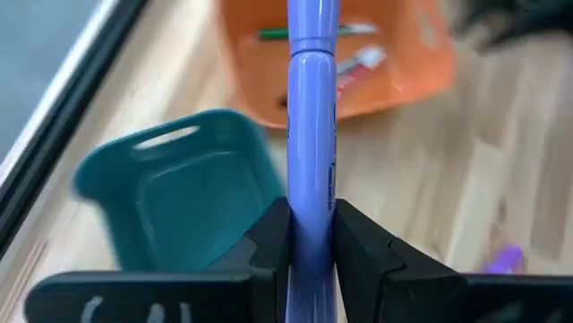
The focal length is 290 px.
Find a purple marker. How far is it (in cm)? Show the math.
Location: (313, 13)
Edges: (288, 161), (335, 161)
Size in the image = 335 − 288 = 47 px
Real size ≈ 1.4 cm
Distance from the camera = focal length × real size / size in the image = 290 × 1.4 / 47 = 8.6 cm
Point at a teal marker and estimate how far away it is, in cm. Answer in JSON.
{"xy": [349, 30], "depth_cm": 33.6}
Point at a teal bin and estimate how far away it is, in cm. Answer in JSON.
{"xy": [183, 189], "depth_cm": 28.3}
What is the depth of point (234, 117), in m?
0.234
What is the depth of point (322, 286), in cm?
8.6
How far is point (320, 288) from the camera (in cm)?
8.6
